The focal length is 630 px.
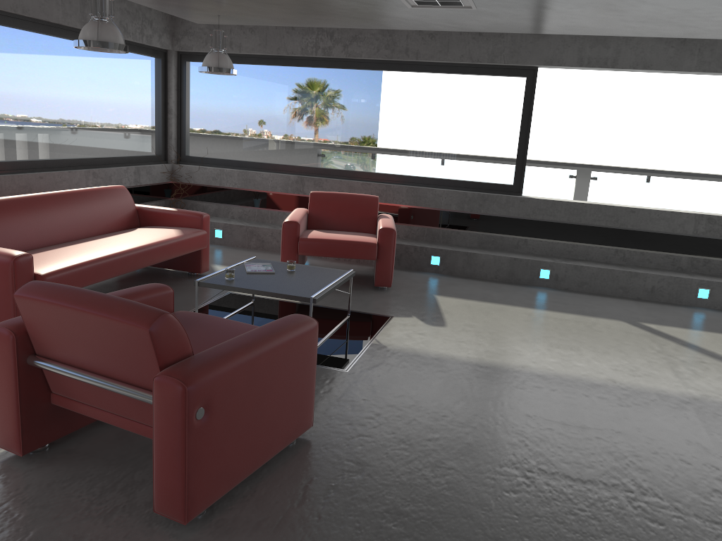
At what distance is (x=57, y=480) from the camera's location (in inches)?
111

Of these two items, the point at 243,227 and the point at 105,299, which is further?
the point at 243,227

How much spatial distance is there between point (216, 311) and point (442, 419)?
251 cm

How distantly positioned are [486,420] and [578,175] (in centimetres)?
664

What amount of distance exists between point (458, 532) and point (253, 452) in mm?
972

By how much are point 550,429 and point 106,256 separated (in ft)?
11.6

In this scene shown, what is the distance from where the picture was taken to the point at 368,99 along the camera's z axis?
7.89m

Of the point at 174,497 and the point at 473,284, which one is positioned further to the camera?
the point at 473,284

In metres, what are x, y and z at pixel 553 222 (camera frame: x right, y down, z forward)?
(2.27, -0.56, 7.39)

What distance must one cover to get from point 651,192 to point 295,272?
6.43m

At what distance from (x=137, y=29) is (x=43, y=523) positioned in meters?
6.52

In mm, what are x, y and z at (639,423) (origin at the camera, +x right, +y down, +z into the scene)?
(1706, 936, 3835)

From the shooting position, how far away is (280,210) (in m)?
8.32

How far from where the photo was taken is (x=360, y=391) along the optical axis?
4.01m

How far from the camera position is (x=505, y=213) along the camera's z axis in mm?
7518

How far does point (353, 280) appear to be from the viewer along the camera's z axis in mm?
6882

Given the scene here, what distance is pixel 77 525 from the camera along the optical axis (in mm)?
2537

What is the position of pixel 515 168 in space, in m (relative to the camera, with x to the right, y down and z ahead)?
(1.86, -1.22, 7.51)

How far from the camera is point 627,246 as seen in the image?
7216mm

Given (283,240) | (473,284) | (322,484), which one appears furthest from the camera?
(473,284)

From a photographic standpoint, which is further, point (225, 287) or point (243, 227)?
point (243, 227)

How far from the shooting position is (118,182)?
7.56m

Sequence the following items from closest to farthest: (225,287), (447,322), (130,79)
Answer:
1. (225,287)
2. (447,322)
3. (130,79)
